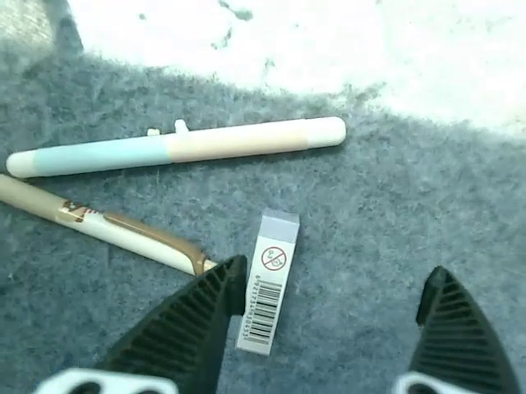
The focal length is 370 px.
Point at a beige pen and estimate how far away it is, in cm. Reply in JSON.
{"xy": [99, 226], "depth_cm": 15.6}
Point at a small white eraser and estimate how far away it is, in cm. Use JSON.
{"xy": [267, 293], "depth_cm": 15.1}
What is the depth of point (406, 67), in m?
0.15
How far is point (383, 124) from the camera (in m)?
0.15
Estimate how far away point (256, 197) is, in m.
0.16
